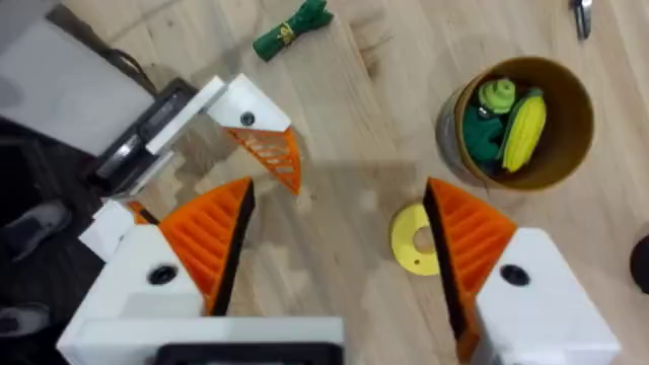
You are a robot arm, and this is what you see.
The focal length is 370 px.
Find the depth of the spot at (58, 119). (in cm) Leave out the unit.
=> 22.2
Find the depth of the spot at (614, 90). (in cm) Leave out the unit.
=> 47.6
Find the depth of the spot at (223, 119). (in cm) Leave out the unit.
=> 28.0
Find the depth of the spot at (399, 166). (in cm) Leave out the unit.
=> 46.7
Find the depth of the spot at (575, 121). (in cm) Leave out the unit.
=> 39.4
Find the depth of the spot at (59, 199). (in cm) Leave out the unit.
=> 121.9
